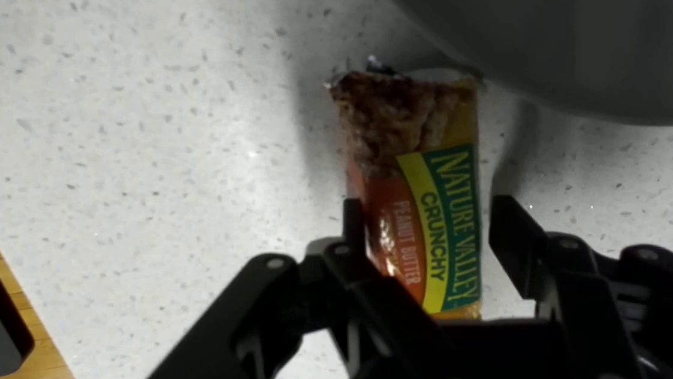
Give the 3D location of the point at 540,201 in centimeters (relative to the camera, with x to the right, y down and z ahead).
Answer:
(8.2, 0.5, 17.4)

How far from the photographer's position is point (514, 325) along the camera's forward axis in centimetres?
9.2

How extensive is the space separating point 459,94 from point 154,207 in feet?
0.402

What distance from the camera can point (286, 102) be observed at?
0.155 meters

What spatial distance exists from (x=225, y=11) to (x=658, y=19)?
0.461 ft

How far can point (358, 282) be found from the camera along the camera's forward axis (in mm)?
103

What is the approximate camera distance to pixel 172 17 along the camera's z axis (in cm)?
14.3

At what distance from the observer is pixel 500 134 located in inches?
6.33

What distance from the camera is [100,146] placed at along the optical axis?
16.3 centimetres

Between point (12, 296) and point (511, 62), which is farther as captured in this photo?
point (12, 296)

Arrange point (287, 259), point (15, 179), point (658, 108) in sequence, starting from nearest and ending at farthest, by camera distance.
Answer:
point (287, 259) → point (658, 108) → point (15, 179)

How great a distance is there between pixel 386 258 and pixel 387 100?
5.1 cm

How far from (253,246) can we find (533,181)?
0.116m

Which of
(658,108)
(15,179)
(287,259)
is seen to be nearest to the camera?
(287,259)

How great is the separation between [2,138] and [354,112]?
130mm

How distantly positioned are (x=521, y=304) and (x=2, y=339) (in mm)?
337

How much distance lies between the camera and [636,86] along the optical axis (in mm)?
141

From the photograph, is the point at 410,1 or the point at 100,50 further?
the point at 100,50

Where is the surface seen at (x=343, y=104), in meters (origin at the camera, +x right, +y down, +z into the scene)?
(0.002, -0.026, 0.133)

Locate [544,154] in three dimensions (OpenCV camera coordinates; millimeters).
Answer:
(79, -13, 164)

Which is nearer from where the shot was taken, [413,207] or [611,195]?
[413,207]

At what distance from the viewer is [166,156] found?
16.5cm

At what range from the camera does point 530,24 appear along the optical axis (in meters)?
0.135
